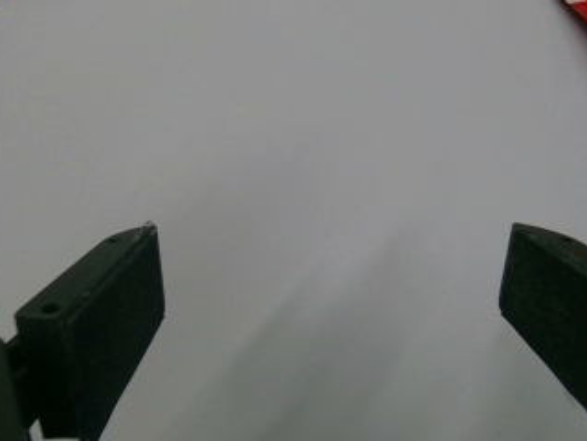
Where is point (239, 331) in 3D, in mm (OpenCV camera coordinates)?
(-19, 40, 142)

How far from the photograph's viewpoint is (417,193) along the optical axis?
0.16m

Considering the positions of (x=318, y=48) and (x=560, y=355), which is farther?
(x=318, y=48)

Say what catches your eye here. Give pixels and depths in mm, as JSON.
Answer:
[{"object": "white table", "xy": [266, 138], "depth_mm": 190}]

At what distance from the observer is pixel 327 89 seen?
7.97 inches

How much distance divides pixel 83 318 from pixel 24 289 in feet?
0.42

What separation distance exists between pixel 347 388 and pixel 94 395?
0.271 ft

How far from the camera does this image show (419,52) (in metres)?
0.21

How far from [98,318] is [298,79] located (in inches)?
6.75

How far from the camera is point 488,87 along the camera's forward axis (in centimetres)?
18.7

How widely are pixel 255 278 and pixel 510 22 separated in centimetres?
18.9

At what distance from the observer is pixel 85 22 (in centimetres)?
27.1

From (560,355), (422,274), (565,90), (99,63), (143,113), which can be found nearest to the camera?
(560,355)

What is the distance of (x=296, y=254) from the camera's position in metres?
0.15

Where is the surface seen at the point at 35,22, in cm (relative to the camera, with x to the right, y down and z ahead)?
(-18.5, -14.2, 28.1)

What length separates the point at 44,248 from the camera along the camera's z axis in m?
0.17

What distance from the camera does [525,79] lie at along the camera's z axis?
0.19 m

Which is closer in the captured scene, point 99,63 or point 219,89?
point 219,89
